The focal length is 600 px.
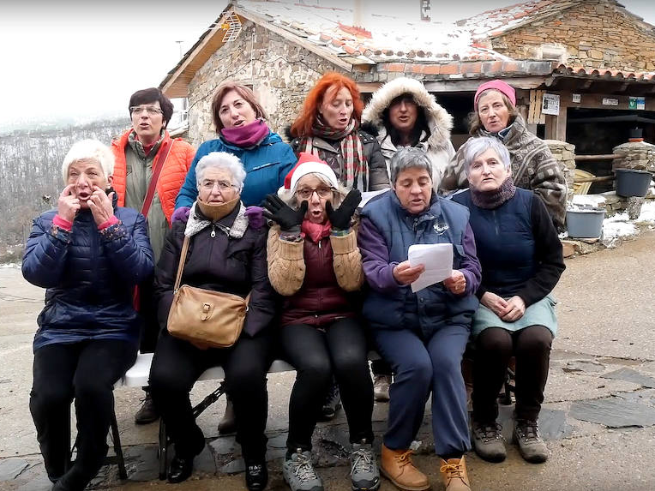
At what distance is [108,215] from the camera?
283 cm

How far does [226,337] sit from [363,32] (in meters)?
11.4

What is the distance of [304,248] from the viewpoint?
2.96 meters

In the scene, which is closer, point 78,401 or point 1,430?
point 78,401

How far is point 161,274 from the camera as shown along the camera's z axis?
3.02m

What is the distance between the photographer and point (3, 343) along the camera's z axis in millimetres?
6086

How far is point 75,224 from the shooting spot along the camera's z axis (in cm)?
289

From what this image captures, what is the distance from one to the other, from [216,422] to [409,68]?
7268 millimetres

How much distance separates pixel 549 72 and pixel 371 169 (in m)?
6.17

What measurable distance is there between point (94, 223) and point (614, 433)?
2.85 meters

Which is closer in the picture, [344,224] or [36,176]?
[344,224]

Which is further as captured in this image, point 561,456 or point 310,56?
point 310,56

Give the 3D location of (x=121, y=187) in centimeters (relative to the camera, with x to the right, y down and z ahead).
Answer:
(-119, -34, 343)

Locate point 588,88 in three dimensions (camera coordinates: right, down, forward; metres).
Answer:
(4.42, -2.66, 10.40)

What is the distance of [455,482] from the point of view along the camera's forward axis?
8.64ft

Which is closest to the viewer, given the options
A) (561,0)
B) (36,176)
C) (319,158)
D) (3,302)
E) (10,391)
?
(319,158)

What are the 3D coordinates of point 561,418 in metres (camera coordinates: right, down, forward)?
(1.29, 0.96, 3.39)

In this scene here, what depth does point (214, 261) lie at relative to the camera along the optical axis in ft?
9.67

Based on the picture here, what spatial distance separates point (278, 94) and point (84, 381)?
9572mm

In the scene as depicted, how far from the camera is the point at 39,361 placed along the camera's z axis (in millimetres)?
2741

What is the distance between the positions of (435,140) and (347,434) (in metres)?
1.79

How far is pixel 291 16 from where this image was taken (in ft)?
40.6

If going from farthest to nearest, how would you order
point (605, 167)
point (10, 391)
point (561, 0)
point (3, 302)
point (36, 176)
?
point (36, 176) → point (561, 0) → point (605, 167) → point (3, 302) → point (10, 391)
